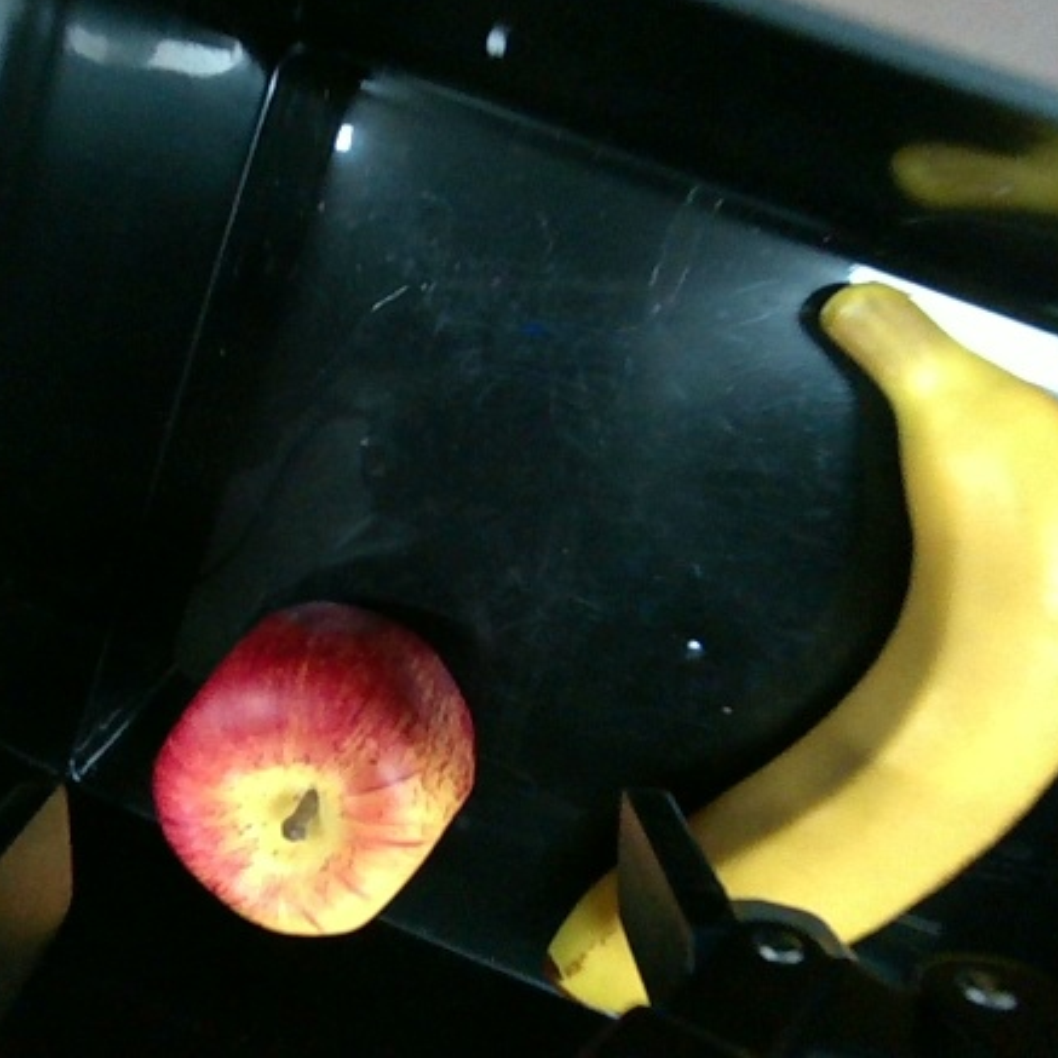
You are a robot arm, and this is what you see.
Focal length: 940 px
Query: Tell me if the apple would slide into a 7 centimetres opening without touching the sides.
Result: yes
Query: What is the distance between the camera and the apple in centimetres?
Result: 19.5 centimetres
